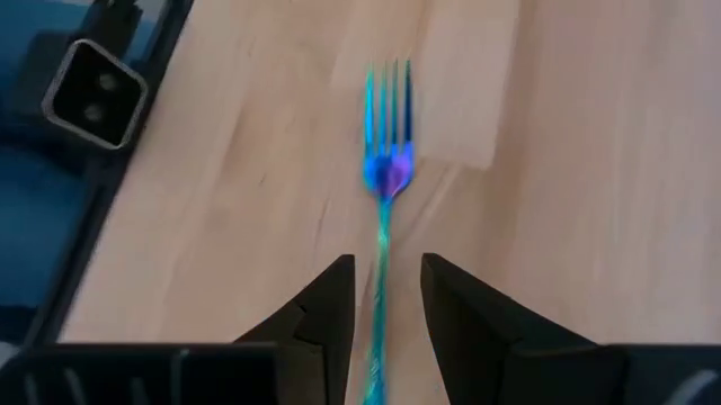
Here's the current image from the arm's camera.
Forward distance along the gripper's pointing direction, fingertips to the teal fork at (389, 151)?
[A] 0.117 m
[B] 0.175 m
[C] 0.079 m
[D] 0.260 m
Answer: [C]
Is it an upward or downward move in the gripper's image to point at the teal fork at (389, 151)?
[A] up
[B] down
Answer: [A]
